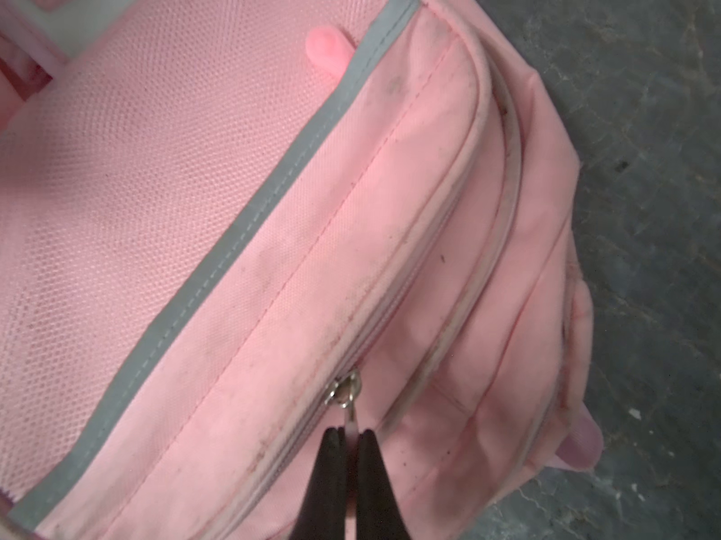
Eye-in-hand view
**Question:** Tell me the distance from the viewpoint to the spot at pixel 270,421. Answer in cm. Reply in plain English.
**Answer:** Roughly 9.0 centimeters.

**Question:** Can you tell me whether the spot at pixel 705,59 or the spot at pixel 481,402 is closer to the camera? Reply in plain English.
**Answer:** The spot at pixel 481,402 is nearer.

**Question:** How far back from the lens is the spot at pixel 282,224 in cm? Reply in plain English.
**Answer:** It's 10.2 centimeters away.

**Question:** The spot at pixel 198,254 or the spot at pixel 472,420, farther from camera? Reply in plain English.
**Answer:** Looks like the spot at pixel 472,420.

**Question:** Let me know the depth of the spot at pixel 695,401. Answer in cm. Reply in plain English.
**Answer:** About 18.2 centimeters.

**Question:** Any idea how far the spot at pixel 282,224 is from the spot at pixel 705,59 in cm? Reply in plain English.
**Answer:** About 29.5 centimeters, straight-line.

